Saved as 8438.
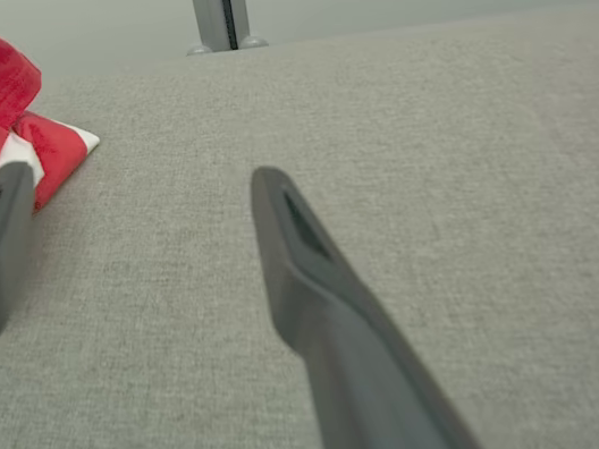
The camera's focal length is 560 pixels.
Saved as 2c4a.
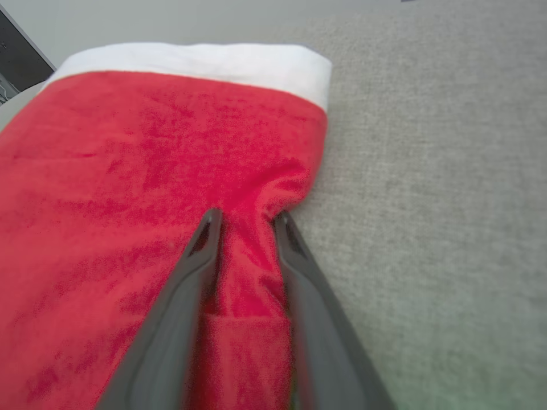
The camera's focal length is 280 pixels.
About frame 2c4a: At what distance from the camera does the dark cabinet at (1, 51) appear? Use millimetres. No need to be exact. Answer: About 1266 mm from the camera.
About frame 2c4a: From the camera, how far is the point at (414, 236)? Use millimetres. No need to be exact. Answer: 86 mm from the camera.
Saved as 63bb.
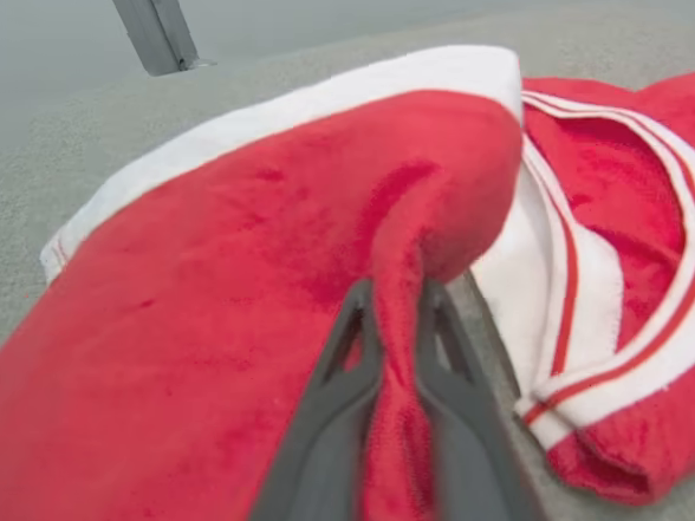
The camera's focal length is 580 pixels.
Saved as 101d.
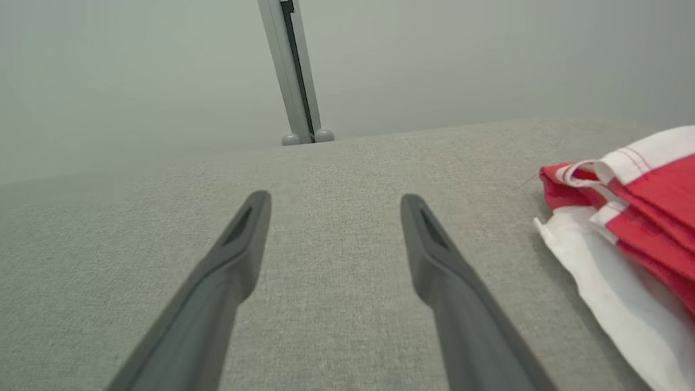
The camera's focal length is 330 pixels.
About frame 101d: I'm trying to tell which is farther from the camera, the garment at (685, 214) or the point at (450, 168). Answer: Farther: the point at (450, 168)
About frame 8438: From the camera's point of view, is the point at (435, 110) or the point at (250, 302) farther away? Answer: Looks like the point at (435, 110).
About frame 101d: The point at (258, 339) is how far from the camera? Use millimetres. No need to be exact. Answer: Roughly 186 mm.
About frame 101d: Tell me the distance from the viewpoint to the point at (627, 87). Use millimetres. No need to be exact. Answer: The depth is 600 mm.
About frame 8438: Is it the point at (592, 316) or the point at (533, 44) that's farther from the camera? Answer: The farther one is the point at (533, 44).
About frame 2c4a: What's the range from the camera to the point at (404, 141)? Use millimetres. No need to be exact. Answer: The depth is 109 mm.
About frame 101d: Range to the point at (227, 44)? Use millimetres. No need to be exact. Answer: It's about 585 mm away.
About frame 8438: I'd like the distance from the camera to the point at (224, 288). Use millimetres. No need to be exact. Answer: The depth is 225 mm.
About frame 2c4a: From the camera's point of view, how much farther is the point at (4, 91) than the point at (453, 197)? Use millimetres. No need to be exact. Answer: By about 1244 mm.
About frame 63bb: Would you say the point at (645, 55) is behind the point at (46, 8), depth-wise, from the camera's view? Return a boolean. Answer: false
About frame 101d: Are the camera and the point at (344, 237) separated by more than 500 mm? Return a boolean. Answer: false
